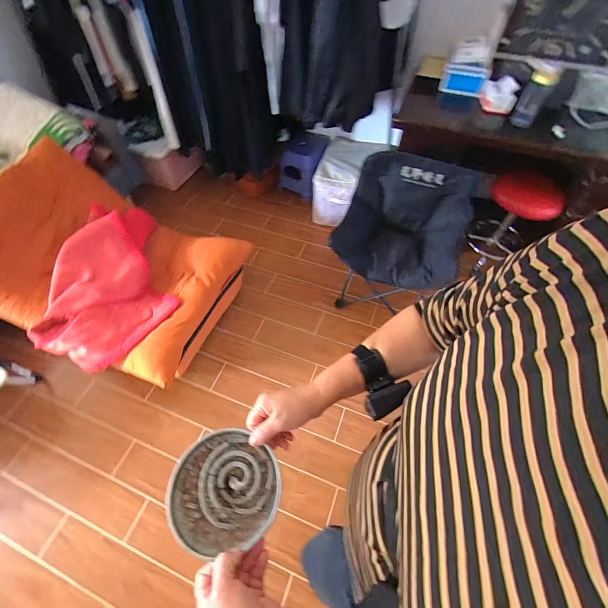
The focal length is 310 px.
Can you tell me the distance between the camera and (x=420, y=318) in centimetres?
43.3

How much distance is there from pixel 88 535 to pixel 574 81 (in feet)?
8.427

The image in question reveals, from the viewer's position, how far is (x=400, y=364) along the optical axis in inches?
17.47

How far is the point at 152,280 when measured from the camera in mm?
1504

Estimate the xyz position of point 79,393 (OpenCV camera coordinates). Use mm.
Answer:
(-1046, 414, 1446)

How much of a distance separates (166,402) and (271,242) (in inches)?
43.30

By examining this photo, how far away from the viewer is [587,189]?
127.9 cm

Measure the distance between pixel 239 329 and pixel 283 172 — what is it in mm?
1163

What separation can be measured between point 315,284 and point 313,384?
4.548 feet

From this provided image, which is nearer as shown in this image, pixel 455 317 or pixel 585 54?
pixel 455 317

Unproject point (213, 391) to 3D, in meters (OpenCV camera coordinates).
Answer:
(-0.413, 0.399, 1.417)

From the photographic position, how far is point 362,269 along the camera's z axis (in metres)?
1.399

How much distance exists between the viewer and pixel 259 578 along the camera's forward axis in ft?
1.228

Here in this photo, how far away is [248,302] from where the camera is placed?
171.1 centimetres

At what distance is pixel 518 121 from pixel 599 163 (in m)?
0.387

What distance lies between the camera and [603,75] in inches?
50.17

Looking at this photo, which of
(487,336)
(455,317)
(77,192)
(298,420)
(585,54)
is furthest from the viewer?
(77,192)

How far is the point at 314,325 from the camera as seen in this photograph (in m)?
1.632

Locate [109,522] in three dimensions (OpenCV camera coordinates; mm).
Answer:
(-728, 818, 1165)

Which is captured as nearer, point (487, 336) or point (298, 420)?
point (487, 336)

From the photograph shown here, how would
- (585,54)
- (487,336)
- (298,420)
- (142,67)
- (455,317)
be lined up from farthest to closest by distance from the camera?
(142,67) > (585,54) > (298,420) > (455,317) > (487,336)

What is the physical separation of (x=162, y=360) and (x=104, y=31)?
1.764 m

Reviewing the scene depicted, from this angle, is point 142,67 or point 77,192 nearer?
point 77,192
